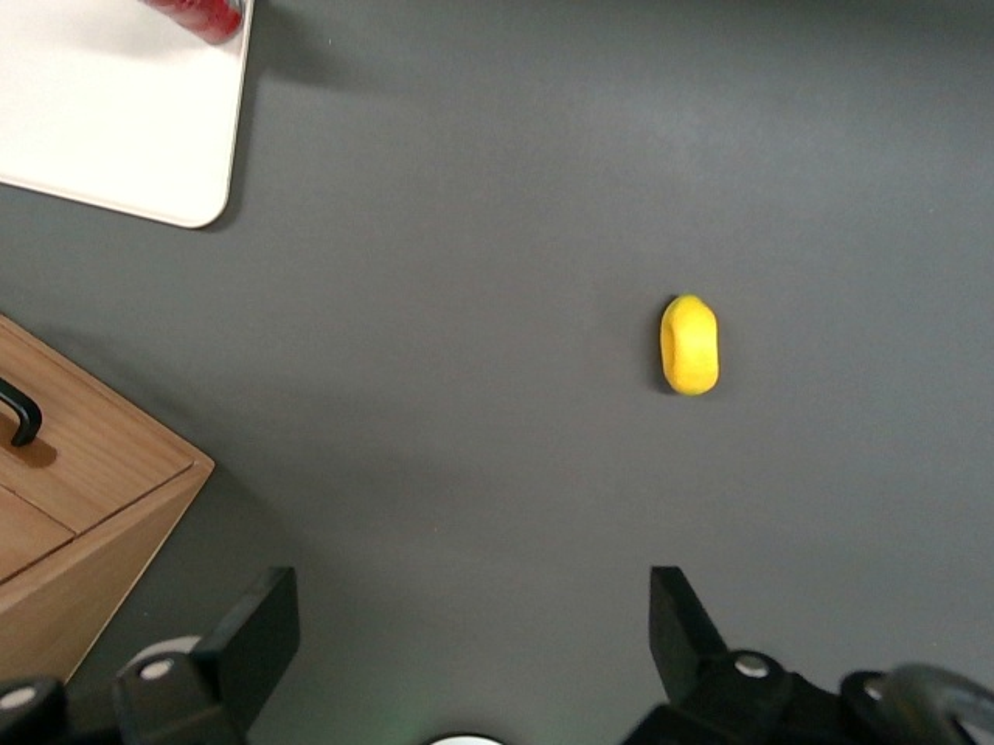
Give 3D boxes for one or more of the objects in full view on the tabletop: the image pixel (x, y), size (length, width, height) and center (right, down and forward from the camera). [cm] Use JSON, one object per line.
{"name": "yellow oval object", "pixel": [688, 328], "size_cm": [8.0, 4.3, 5.1], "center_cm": [16.1, -2.5, 51.3]}

